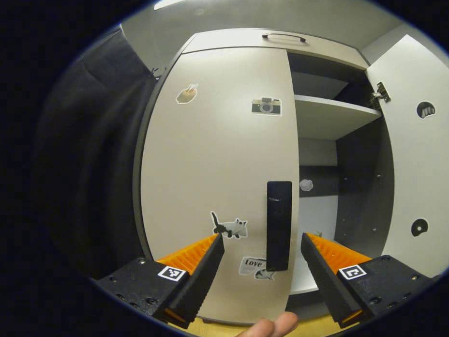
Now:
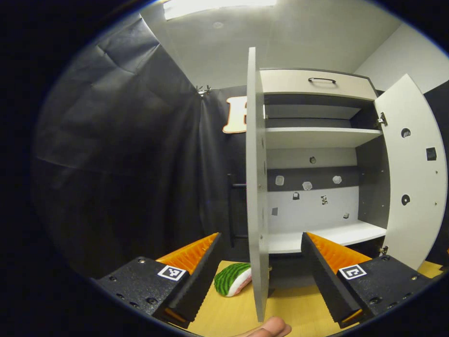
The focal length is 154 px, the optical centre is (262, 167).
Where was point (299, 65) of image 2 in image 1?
hidden
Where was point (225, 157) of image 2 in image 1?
hidden
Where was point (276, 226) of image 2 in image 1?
hidden
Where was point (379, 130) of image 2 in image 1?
[377, 110]
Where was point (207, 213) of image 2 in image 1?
hidden
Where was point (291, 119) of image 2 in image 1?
hidden
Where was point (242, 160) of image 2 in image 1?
hidden
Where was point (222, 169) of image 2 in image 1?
hidden
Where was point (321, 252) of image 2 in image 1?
on the gripper
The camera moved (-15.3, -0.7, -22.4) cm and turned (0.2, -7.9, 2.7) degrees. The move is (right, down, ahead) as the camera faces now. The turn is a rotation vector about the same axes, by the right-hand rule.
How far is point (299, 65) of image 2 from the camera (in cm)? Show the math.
In image 1: hidden, so can't triangulate
Depth by eye ≈ 159.6 cm
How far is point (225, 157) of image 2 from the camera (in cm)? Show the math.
In image 1: hidden, so can't triangulate
Depth by eye ≈ 89.4 cm
